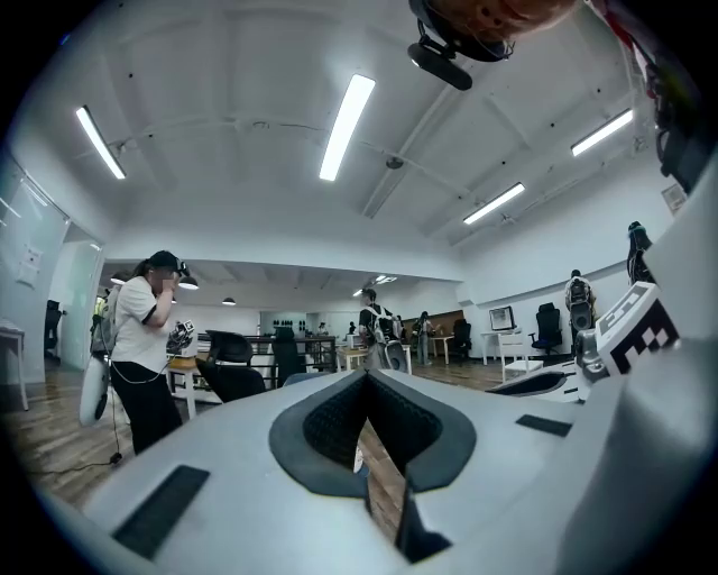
From the lens, the point at column 312, row 137 is about 1.49 m away.
The point at column 385, row 224 and the point at column 514, row 228 sit about 2.86 m from each other.
From the lens, the point at column 233, row 320 is about 4.47 m away.
Measured from the camera, the farther of the point at column 389, row 298 and the point at column 514, row 228 is the point at column 389, row 298.
distance from the point at column 389, row 298 to the point at column 312, row 137 is roughly 5.42 m
The estimated distance from the point at column 509, row 289 to the point at column 490, row 272 is 0.58 m.
The depth of the point at column 490, row 272 is 3.33 m.
In camera coordinates, the point at column 509, row 289 has a depth of 2.94 m.
